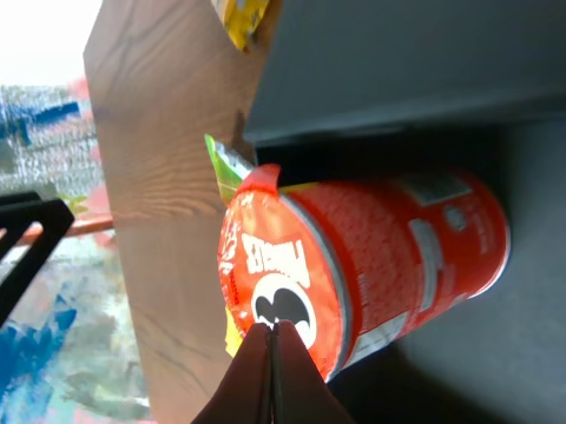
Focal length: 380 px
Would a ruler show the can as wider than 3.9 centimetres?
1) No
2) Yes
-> 2
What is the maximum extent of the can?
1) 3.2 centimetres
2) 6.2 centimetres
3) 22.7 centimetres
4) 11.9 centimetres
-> 4
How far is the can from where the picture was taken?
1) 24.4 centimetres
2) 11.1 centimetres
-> 2
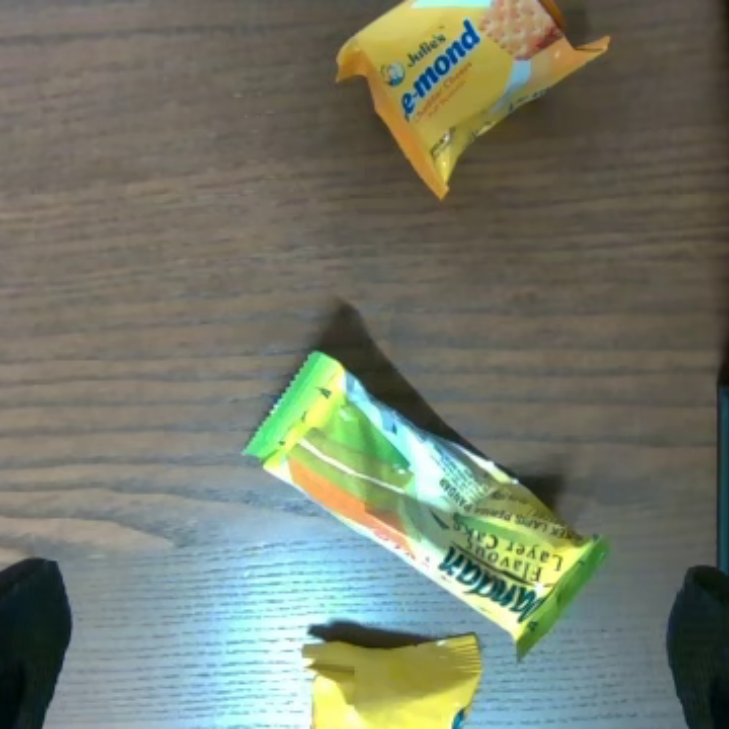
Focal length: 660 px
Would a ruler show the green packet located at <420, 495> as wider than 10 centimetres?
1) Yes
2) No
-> 2
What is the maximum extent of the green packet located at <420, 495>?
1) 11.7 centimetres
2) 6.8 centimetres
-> 1
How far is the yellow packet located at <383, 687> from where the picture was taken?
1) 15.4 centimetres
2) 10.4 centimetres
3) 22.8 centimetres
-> 3
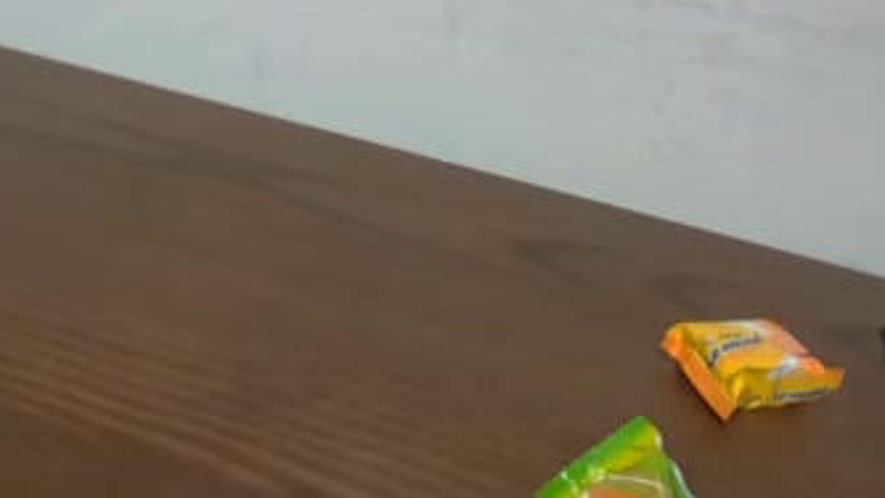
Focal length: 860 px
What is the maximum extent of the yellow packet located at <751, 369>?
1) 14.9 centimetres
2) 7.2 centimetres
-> 2
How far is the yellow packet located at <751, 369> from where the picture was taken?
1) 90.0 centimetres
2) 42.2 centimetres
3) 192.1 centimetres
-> 2
